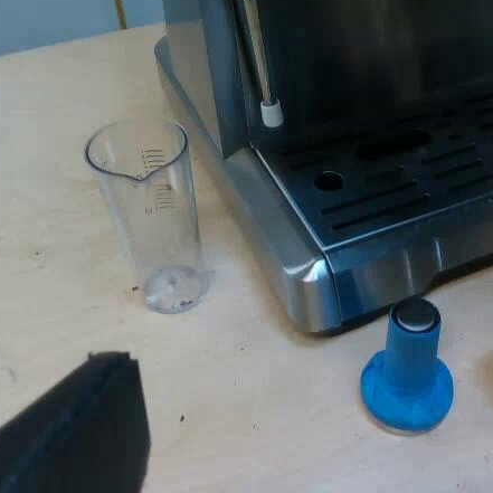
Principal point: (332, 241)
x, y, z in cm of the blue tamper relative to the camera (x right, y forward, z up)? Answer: [3.8, 34.0, -6.6]
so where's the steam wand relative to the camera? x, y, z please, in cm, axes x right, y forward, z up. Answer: [-4.1, 39.7, 10.8]
